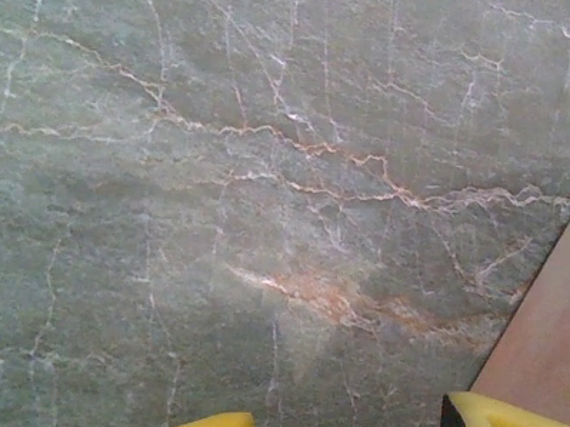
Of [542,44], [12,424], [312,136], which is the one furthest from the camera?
[542,44]

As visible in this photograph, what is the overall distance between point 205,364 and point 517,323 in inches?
3.24

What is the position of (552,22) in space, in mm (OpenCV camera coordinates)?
(79, -57, 159)

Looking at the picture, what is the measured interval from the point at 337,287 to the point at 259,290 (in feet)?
0.064

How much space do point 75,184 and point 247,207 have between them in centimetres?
3.5

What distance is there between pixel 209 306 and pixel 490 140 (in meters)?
0.087

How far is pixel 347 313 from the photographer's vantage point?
0.134 meters

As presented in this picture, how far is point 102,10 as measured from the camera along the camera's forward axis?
118mm

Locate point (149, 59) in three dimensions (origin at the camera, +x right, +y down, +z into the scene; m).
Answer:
(-0.028, -0.032, 0.121)

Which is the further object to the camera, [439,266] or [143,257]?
[439,266]

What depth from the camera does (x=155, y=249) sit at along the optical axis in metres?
0.120

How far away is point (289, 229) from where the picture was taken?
130 mm

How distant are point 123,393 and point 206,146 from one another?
0.054m

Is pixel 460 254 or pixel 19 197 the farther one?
pixel 460 254

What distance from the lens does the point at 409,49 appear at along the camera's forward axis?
0.142 m

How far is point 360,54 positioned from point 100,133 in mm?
63

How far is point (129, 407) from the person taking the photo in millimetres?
118

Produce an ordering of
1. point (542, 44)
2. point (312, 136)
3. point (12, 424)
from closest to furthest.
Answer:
point (12, 424) → point (312, 136) → point (542, 44)

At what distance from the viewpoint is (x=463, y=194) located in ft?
0.481

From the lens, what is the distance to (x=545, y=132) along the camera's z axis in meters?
0.157

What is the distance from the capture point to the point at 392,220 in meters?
0.139

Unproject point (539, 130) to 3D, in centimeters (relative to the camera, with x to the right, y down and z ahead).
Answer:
(7.4, -2.4, 15.6)

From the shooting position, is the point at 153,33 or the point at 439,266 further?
the point at 439,266
